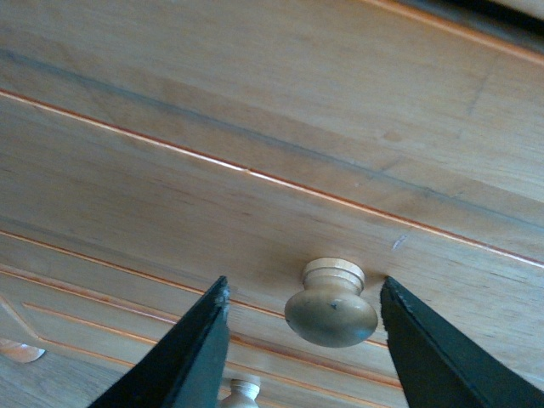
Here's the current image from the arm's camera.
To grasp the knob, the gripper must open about 22 mm.
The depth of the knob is 85 mm.
